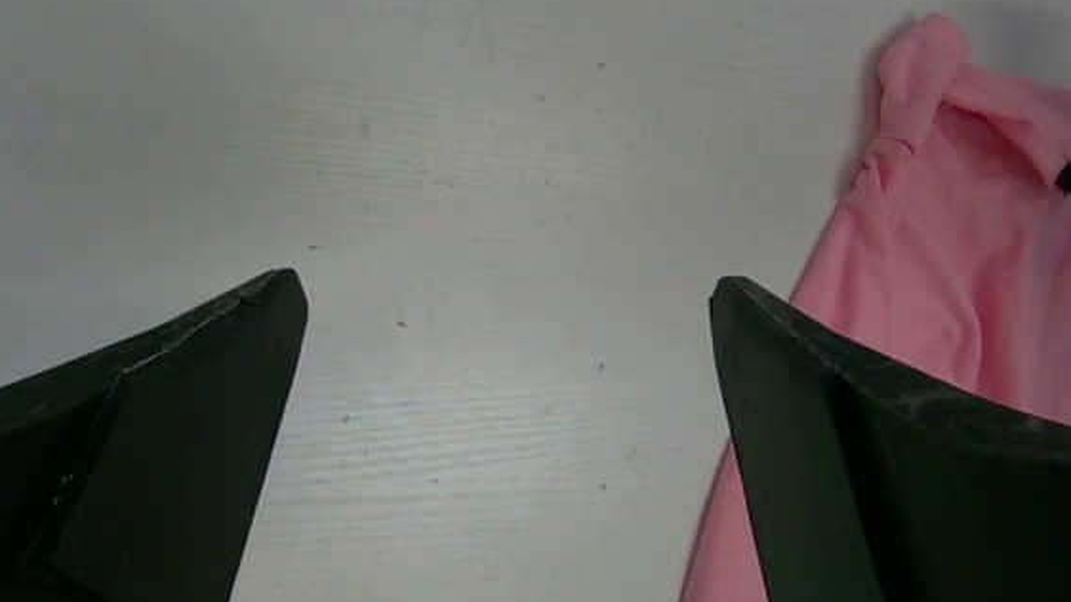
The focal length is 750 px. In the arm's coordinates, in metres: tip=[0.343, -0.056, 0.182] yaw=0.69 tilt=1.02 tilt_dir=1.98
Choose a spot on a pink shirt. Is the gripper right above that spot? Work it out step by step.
Pink shirt: pixel (965, 239)
Where the gripper would land: (354, 275)
Offset right in the image ≈ 0.348 m
Offset up in the image ≈ 0.019 m
Image right, in the arm's axes = (cos(yaw), sin(yaw)) = (cos(0.69), sin(0.69)) = (0.771, 0.637)
Image up, in the arm's axes = (-sin(yaw), cos(yaw)) = (-0.637, 0.771)
Move = offset right × image right + offset up × image up = 0.348 × (0.771, 0.637) + 0.019 × (-0.637, 0.771) = (0.256, 0.236) m
Target = tip + move = (0.343, -0.056) + (0.256, 0.236) = (0.599, 0.180) m
Distance to move = √(0.256² + 0.236²) = 0.348 m
Lined up (within 0.02 m)? 0.348 ≥ 0.02, so no
